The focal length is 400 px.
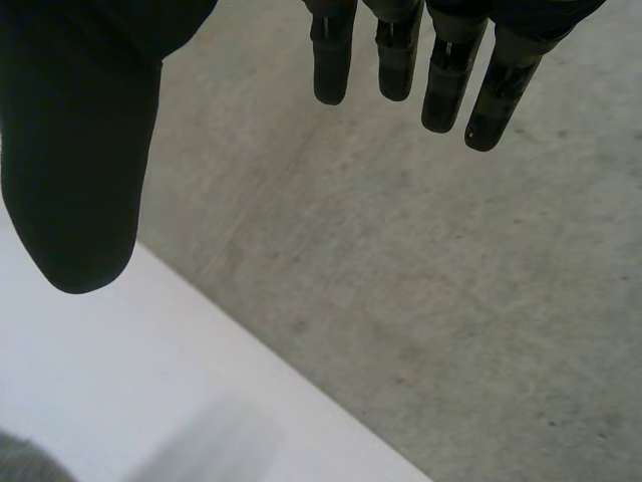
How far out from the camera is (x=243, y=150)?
29.11 inches

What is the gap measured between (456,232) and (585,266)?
0.206 metres

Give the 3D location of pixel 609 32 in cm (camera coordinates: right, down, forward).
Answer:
(45.3, -31.8, 60.8)

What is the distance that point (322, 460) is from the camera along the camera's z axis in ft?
1.953

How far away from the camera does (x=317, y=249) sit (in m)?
0.718

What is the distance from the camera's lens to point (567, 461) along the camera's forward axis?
2.140 feet

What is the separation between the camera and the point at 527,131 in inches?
25.09

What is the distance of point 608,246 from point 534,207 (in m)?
0.128

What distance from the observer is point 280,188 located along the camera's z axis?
2.386 ft

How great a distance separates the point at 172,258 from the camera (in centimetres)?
78.0

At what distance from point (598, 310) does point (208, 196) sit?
702 millimetres

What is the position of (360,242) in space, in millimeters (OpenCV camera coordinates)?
(76, 8, 701)

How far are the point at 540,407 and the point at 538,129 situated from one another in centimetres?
46.0

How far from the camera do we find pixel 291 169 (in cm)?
72.2

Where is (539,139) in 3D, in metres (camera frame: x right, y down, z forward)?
(0.358, -0.159, 0.634)

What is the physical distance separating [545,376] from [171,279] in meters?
0.678

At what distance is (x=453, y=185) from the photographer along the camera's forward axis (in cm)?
66.4

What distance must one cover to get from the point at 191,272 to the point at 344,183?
1.132 ft
